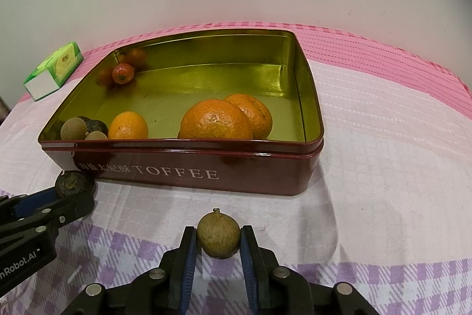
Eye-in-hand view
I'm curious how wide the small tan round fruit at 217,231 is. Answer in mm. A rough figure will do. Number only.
23

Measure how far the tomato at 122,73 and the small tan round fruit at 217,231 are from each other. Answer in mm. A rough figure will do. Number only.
242

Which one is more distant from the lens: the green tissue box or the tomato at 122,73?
green tissue box

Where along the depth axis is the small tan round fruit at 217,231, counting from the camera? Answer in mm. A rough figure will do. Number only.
110

